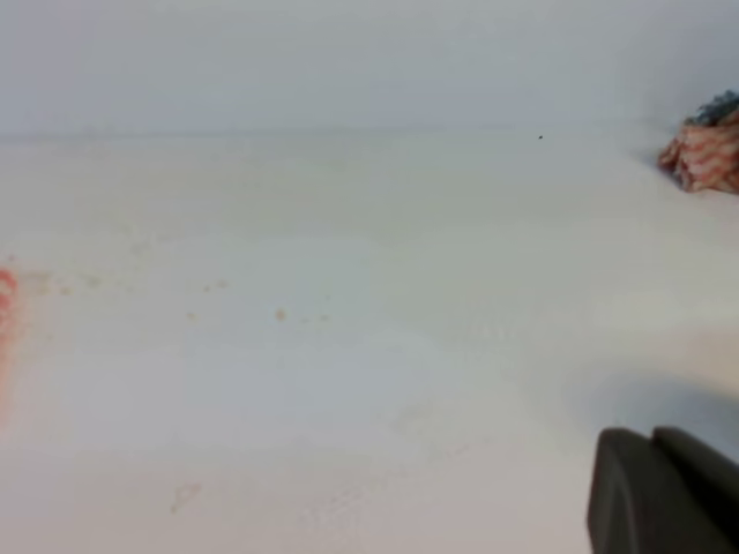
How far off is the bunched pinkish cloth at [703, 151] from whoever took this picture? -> Roughly 50.7 centimetres.
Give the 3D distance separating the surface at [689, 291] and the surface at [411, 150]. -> Roughly 27.8 centimetres.
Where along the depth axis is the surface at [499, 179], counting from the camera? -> Roughly 51.7 centimetres.
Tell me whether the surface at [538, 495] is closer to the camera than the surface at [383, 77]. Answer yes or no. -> Yes.
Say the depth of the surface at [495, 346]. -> Roughly 34.8 centimetres.
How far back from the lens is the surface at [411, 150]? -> Roughly 56.1 centimetres.
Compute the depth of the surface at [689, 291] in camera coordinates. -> Roughly 39.0 centimetres.
